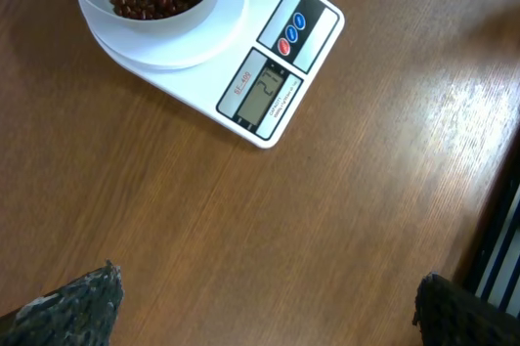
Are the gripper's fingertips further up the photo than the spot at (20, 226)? no
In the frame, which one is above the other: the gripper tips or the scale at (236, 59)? the scale at (236, 59)
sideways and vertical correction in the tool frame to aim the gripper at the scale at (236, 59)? left: 3.4 cm / up: 4.2 cm
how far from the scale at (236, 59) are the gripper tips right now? 23.5 cm
